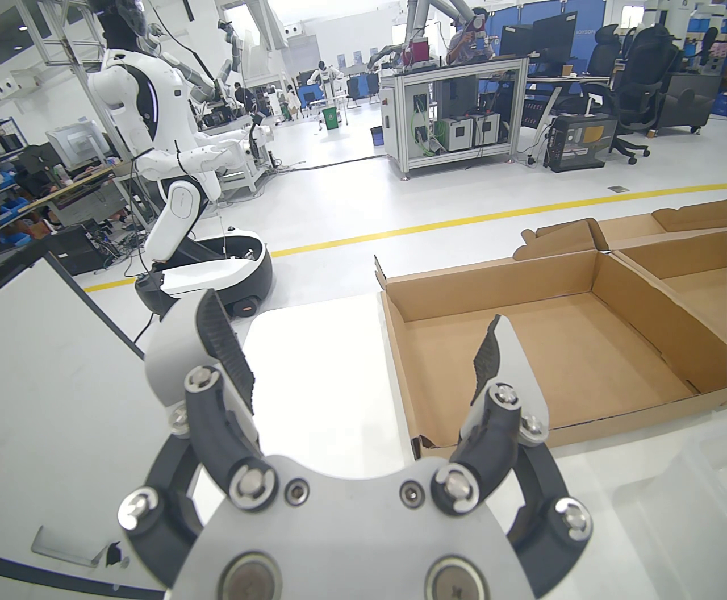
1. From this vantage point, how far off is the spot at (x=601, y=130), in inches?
95.0 in
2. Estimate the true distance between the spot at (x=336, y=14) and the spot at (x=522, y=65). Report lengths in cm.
405.9 cm
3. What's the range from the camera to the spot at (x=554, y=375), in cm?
30.6 cm
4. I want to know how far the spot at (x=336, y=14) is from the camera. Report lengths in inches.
175.2 in
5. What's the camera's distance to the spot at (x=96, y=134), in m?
3.405 m
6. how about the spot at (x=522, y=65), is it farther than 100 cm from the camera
Yes
